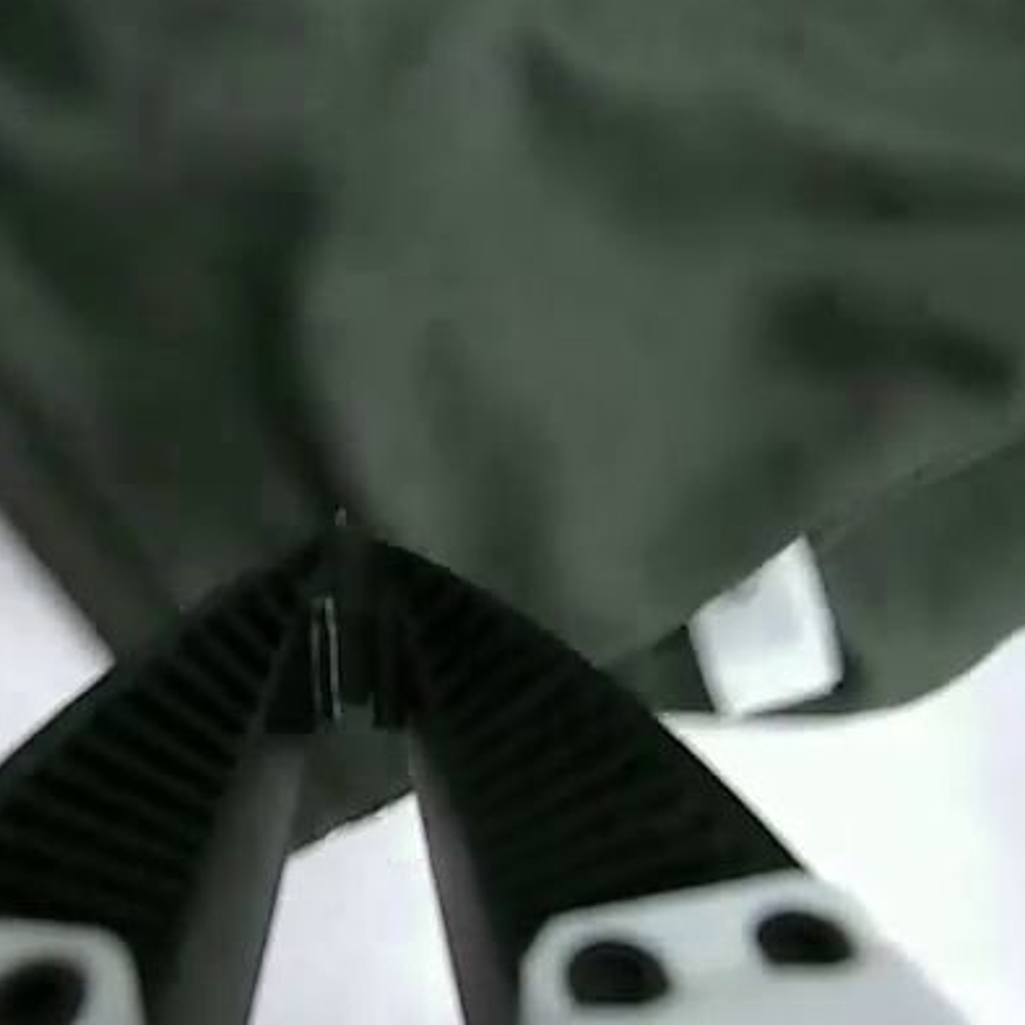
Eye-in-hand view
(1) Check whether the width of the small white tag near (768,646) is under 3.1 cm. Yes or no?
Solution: yes
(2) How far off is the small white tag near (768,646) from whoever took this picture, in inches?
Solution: 6.4 in
